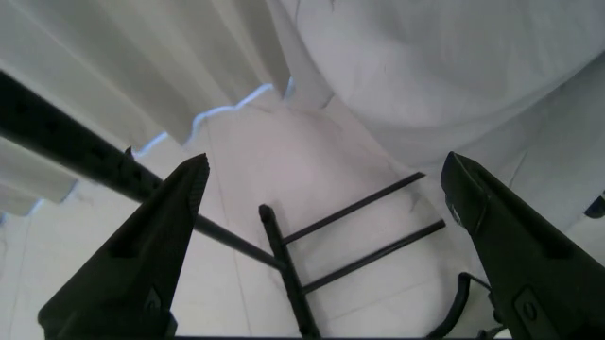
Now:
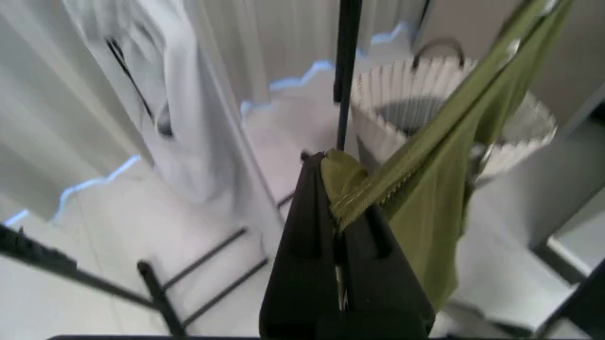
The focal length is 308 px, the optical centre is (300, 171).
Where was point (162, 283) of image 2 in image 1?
[283, 235]
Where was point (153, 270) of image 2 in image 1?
[275, 218]
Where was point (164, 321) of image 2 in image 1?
[282, 280]
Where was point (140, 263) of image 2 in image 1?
[262, 209]
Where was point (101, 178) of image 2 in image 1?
[230, 107]
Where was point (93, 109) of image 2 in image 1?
[227, 21]
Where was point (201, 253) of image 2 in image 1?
[331, 208]
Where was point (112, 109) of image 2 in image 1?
[248, 22]
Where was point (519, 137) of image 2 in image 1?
out of view
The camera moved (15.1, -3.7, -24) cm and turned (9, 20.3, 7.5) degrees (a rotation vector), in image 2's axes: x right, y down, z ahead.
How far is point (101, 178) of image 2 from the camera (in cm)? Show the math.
Same point in image 1: (230, 107)
Lens distortion: small
Without the rotation = (230, 107) rotated by (-9, -20.3, -7.5) degrees = (96, 169)
Shift in y = 169 - 178 = -9 px, too small to triangulate
Estimated depth ~ 126.2 cm
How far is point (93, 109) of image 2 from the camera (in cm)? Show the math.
Same point in image 1: (227, 21)
Lens distortion: small
Without the rotation = (227, 21) rotated by (-9, -20.3, -7.5) degrees = (86, 77)
Shift in y = 77 - 109 = -32 px
Pixels from centre = 77 - 171 = -94 px
Depth = (focal length * move down - pixels from centre * move ahead) / shift = (308 * (-3.7) - (-94) * (-24)) / (-32) = (-1139.6 - 2256) / (-32) = -3395.6 / (-32) = 106.1 cm
